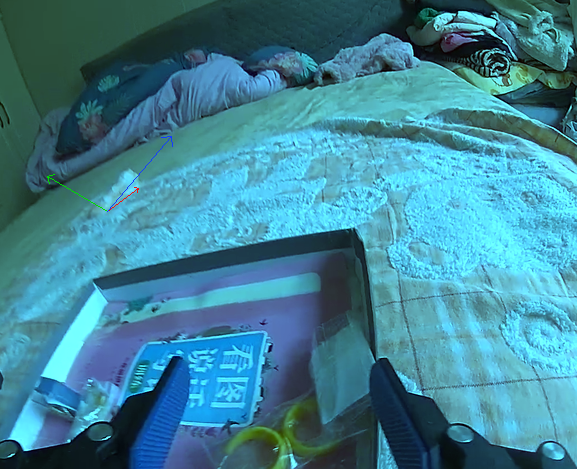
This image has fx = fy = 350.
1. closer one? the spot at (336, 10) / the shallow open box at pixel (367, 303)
The shallow open box at pixel (367, 303).
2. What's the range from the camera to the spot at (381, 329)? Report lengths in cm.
About 23.6 cm.
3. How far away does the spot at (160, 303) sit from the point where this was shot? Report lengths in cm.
About 33.7 cm.
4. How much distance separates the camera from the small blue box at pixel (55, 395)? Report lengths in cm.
About 20.4 cm.
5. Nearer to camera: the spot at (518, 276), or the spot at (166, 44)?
The spot at (518, 276).
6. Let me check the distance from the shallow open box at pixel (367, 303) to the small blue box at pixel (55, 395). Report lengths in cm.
About 25.1 cm.
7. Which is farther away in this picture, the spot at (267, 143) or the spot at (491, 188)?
The spot at (267, 143).
